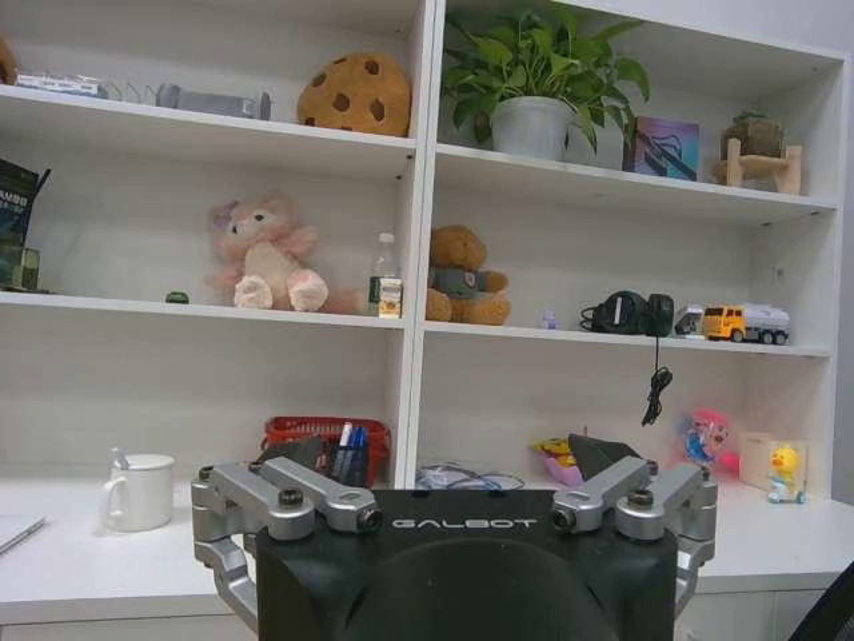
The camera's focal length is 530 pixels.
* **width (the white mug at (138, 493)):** 0.095 metres
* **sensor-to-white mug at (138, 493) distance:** 0.766 metres
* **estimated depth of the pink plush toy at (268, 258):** 1.065 metres
